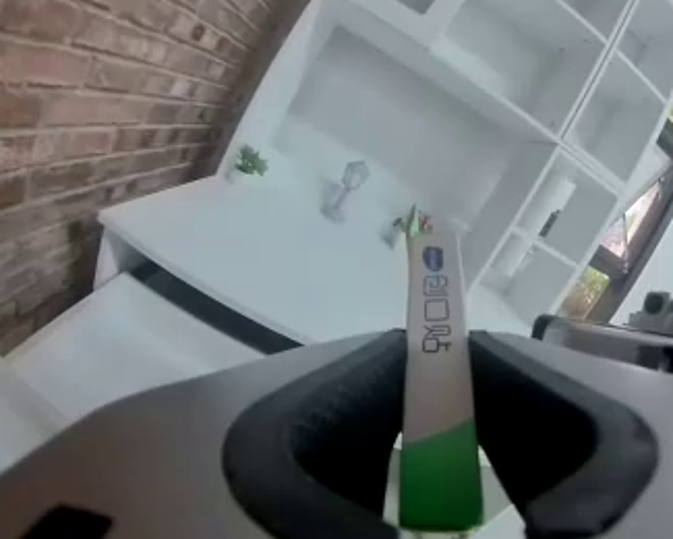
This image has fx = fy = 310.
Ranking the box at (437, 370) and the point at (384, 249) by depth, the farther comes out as the point at (384, 249).
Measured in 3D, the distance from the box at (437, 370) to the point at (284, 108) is 90.6cm.
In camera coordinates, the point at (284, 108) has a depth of 84.5cm.
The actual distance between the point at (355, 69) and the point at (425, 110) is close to 26.3cm.
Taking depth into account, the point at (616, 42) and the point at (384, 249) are 89.3cm apart.
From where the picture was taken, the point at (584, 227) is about 72.6cm away.
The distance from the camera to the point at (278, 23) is 73.3cm.
